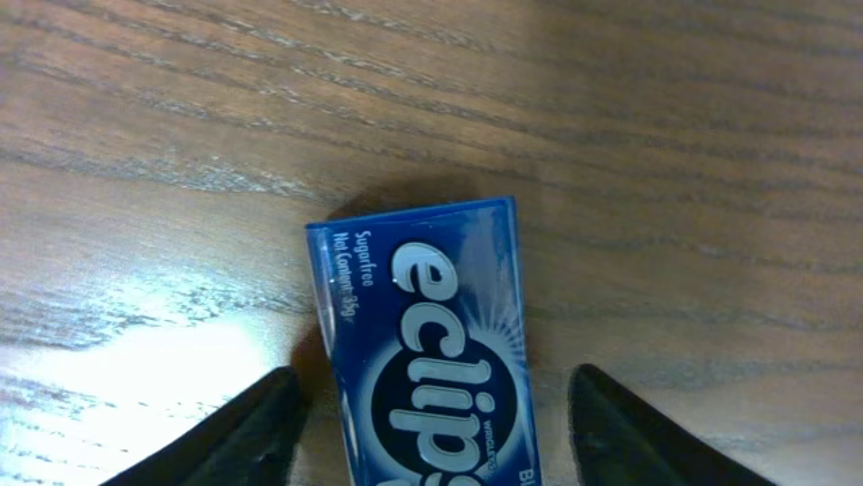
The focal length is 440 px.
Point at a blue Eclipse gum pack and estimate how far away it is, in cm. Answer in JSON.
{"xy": [418, 288], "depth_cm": 7.8}
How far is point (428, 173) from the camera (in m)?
0.098
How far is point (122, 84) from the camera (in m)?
0.089
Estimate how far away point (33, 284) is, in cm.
9.1
